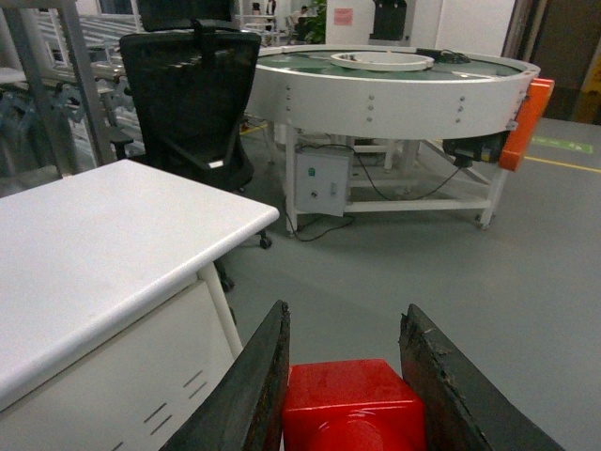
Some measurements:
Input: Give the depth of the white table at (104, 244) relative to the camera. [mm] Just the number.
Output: 606
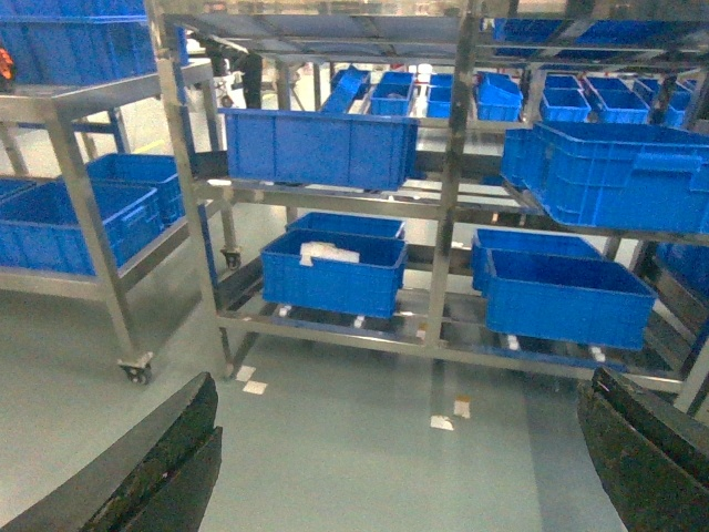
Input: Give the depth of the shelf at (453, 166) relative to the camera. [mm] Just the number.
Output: 966
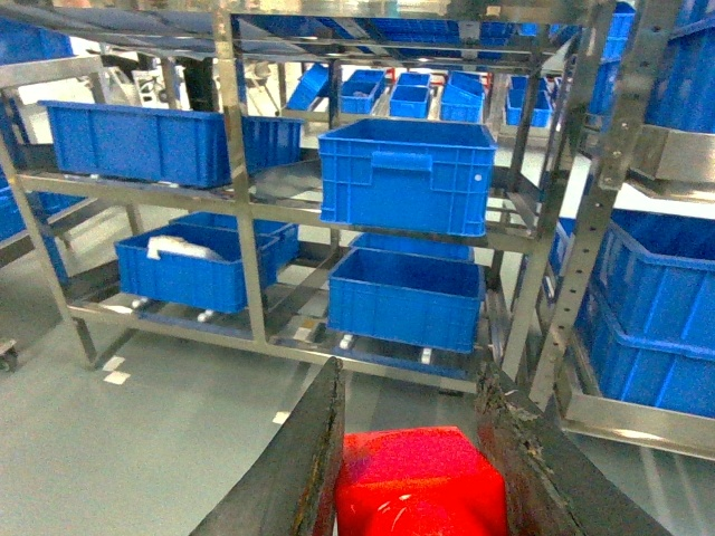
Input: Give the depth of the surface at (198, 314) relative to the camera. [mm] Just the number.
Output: 1425
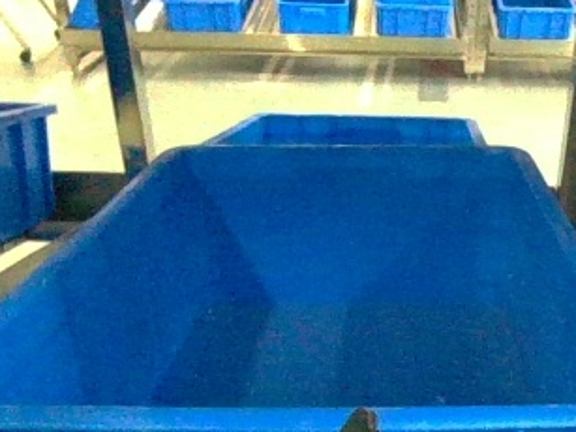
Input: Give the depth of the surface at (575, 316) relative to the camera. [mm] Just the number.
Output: 415
